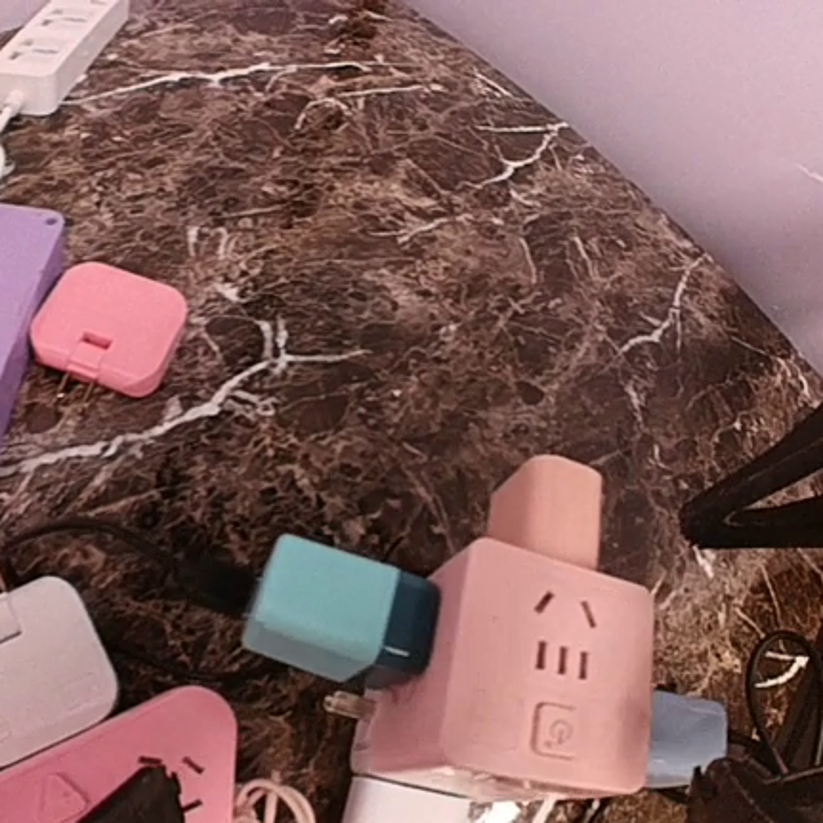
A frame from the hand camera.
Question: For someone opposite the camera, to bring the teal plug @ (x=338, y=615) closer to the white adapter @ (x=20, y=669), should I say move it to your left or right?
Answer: right

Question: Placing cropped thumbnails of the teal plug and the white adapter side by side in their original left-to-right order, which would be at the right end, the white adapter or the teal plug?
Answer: the teal plug

